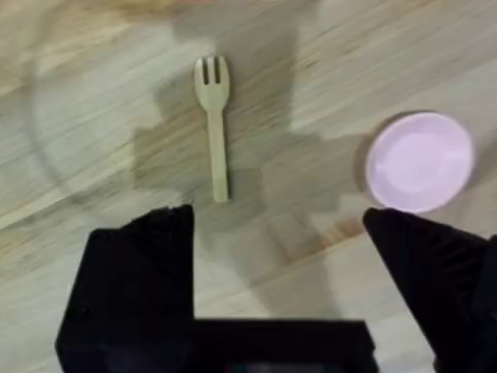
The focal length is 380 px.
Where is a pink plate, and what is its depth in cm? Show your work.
Position in the image: (420, 160)
Edge pixels: (364, 162), (474, 162)
Span in the image = 474 - 364 = 110 px
Actual span ≈ 8.6 cm
Distance from the camera = focal length · actual span / span in the image = 380 · 8.6 / 110 = 29.7 cm
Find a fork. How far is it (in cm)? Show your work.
Position in the image: (215, 124)
Edge pixels: (212, 55), (212, 193)
Span in the image = 193 - 55 = 138 px
Actual span ≈ 10.6 cm
Distance from the camera = focal length · actual span / span in the image = 380 · 10.6 / 138 = 29.2 cm
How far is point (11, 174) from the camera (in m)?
0.306
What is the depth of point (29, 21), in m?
0.273
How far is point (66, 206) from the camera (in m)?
0.314
